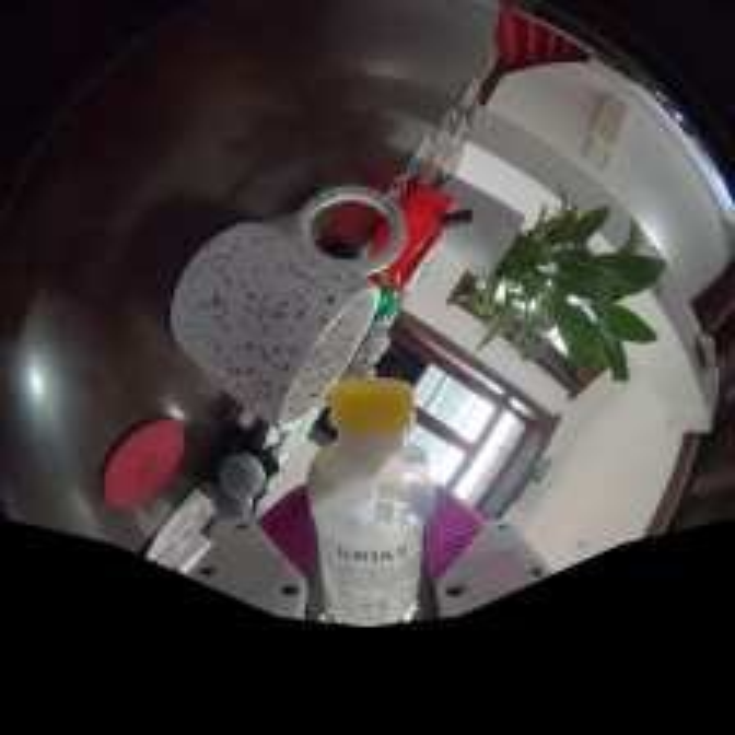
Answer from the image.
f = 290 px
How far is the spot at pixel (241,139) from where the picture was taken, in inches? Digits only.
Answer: 3.3
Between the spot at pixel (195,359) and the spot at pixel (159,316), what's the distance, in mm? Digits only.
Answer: 29
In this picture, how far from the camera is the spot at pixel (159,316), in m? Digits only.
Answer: 0.109
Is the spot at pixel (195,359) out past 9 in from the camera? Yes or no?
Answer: No.
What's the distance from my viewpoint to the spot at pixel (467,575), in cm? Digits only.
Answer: 6.7
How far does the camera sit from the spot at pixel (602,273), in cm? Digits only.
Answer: 30.0
